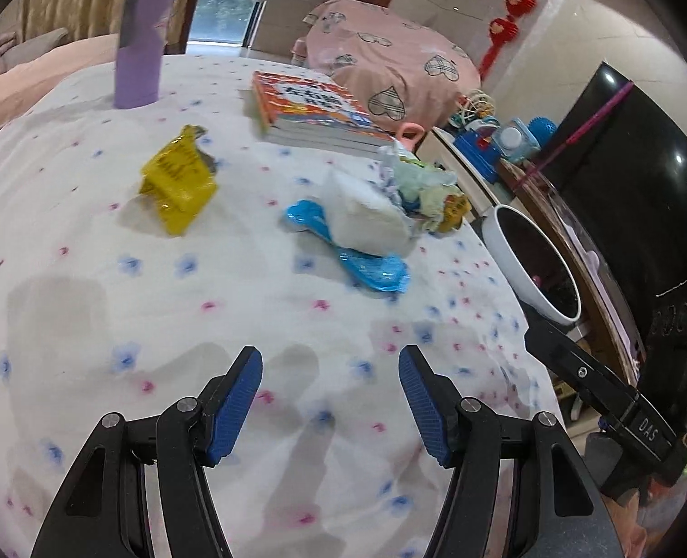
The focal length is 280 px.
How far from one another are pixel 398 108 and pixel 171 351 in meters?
1.488

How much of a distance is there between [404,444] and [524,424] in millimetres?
91

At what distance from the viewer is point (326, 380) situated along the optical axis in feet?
0.484

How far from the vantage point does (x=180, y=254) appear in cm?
15.3

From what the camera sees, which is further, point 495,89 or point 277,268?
point 495,89

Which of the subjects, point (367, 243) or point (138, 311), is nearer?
point (138, 311)

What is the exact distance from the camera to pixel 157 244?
0.489 ft

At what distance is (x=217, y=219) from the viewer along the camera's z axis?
179 mm

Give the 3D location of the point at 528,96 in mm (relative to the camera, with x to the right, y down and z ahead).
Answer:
(1035, -993, 1038)

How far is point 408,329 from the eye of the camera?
0.192 m

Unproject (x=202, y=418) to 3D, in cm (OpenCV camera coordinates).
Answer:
(-4.1, 4.1, 6.7)

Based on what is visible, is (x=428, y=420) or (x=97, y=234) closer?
(x=428, y=420)

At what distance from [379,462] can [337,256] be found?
0.141m

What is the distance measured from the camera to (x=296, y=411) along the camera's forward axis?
13.1cm

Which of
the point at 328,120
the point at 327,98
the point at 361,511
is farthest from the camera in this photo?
the point at 327,98

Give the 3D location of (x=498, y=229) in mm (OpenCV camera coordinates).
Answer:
(188, -59, 300)

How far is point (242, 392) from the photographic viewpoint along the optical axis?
9.0 cm

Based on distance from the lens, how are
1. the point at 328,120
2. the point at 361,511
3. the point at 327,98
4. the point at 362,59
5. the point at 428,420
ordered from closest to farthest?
the point at 428,420, the point at 361,511, the point at 328,120, the point at 327,98, the point at 362,59

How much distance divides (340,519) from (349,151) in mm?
334

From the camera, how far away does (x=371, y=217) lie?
0.568ft

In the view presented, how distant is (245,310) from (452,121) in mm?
1551

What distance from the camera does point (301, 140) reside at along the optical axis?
26.8 cm

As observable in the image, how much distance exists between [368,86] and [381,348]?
1358mm
